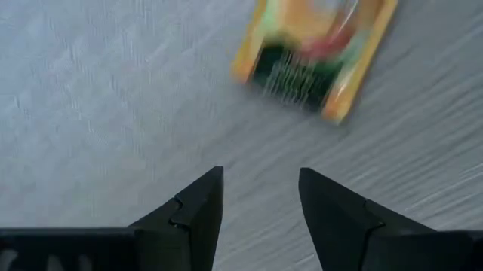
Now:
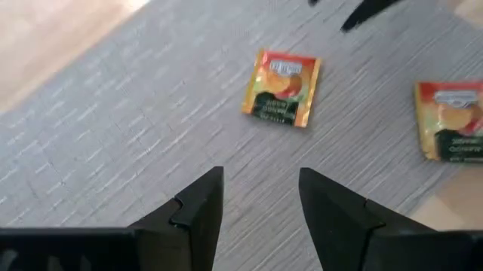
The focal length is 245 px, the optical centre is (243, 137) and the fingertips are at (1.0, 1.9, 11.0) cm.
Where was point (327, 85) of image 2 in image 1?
[407, 36]
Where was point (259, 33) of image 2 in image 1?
out of view
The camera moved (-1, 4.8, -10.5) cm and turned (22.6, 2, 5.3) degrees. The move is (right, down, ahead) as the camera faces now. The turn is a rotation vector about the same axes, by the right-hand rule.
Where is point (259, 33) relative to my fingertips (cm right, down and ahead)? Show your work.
Match in image 1: out of view, so can't triangulate
Depth by eye ≈ 26.7 cm
Right of the camera ≈ 1.8 cm
Down from the camera ≈ -11.5 cm
Offset = (right, down, depth) - fingertips = (1.8, -11.5, 26.7) - (1.0, 1.9, 11.0) = (0.8, -13.4, 15.7) cm
Would the fingertips close on that exact spot? no
